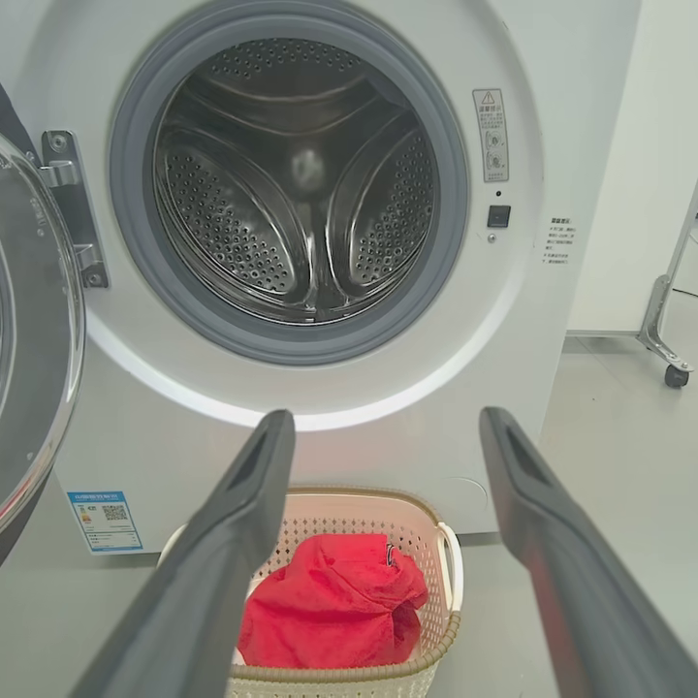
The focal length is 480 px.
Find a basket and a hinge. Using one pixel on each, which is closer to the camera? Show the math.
Basket: pixel (324, 510), depth ~ 57.2 cm
Hinge: pixel (61, 173), depth ~ 38.7 cm
Compare the depths: 38.7 < 57.2
Closer to the camera: hinge
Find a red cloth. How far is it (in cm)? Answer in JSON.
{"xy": [333, 607], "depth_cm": 48.4}
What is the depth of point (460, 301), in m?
0.496
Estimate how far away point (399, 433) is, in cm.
56.1
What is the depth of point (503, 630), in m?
0.618
